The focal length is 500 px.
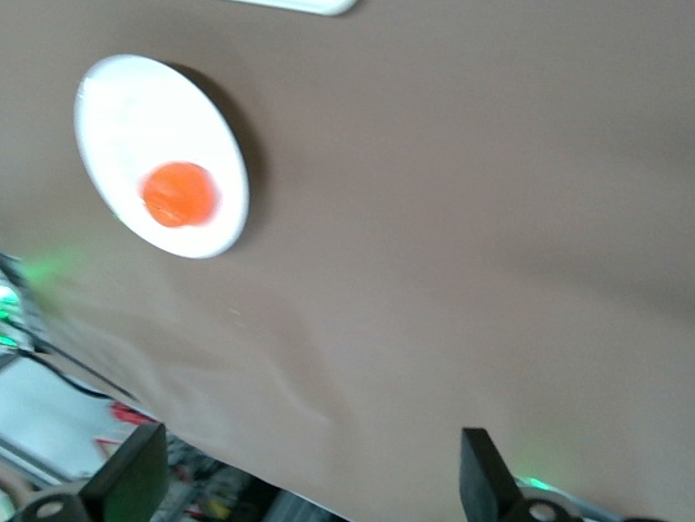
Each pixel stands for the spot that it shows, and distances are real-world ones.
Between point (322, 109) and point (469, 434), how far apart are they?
380mm

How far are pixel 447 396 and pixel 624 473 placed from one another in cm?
19.6

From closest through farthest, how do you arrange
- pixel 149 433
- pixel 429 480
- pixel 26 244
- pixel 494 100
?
pixel 149 433 < pixel 494 100 < pixel 429 480 < pixel 26 244

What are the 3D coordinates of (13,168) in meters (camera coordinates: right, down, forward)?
(-0.481, -0.133, 0.715)

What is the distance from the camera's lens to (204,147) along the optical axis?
534mm

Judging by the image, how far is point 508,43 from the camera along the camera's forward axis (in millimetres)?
373

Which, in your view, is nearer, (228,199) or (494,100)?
(494,100)

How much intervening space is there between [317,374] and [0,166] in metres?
0.553

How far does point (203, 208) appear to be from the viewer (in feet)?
1.742

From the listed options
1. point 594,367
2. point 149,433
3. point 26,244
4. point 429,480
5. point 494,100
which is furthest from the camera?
point 26,244

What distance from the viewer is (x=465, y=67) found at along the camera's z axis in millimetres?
395

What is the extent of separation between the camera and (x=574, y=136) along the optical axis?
1.263ft

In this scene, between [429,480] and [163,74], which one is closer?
[163,74]

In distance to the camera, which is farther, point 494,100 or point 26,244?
point 26,244

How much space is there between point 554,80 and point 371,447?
1.672ft

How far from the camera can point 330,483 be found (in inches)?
30.01

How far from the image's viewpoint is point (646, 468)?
50.4 cm

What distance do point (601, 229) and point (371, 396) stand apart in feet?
1.125

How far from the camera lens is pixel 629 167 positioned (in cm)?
37.9

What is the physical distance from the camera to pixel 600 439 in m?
0.512

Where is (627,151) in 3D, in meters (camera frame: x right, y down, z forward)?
(0.212, -0.083, 0.374)

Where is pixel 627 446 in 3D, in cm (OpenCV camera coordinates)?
(28.3, 18.8, 50.2)
